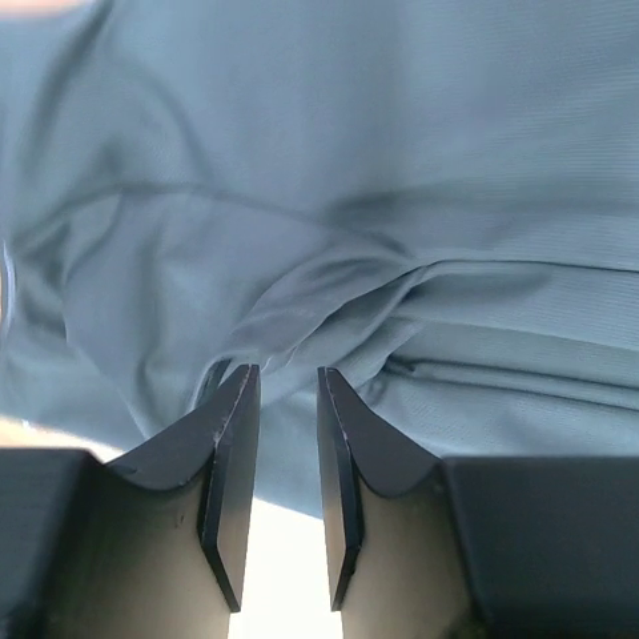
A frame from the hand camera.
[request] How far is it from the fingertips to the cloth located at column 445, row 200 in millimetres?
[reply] 88
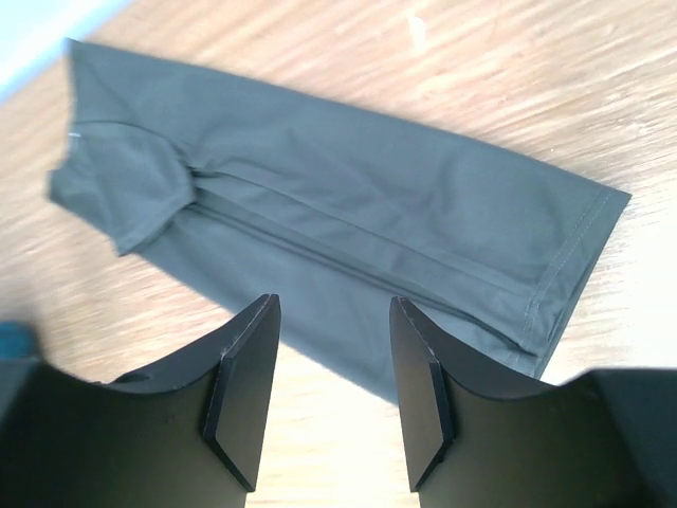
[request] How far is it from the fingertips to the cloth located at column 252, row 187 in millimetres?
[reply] 283
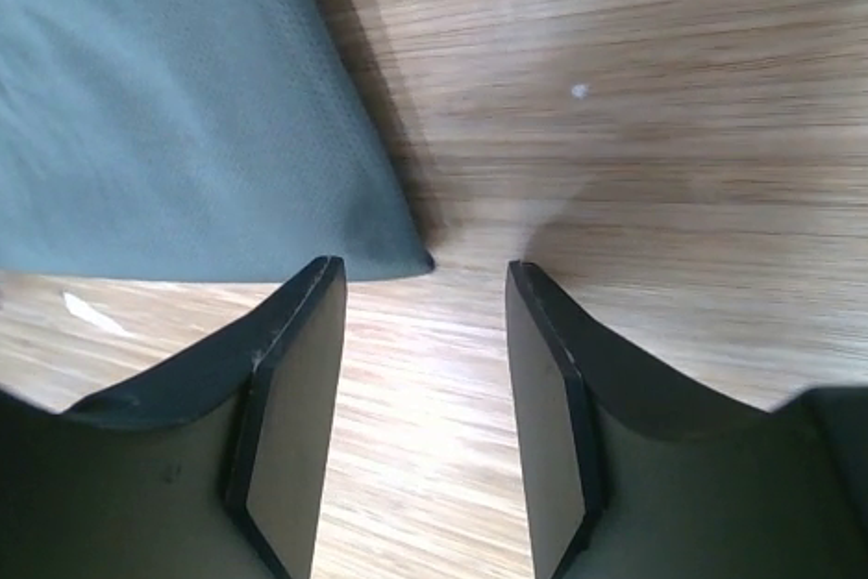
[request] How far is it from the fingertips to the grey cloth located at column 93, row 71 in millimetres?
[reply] 101
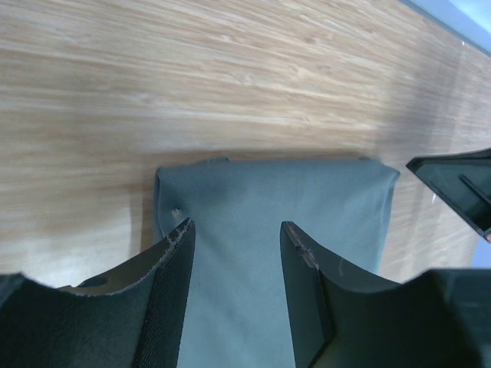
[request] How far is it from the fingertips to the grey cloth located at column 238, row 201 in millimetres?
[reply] 33
